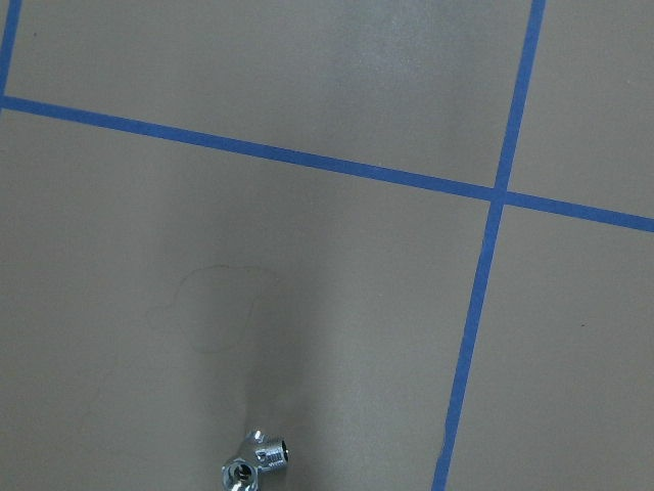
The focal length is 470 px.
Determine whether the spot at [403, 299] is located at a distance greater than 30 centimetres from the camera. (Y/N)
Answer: Y.
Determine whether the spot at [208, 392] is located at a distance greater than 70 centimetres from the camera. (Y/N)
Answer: N.
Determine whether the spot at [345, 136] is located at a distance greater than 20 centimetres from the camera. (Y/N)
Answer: Y.
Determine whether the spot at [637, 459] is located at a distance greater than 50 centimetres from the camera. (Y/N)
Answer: N.
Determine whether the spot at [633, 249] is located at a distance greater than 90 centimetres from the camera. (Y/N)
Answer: N.
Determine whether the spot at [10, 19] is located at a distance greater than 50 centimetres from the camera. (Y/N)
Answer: N.
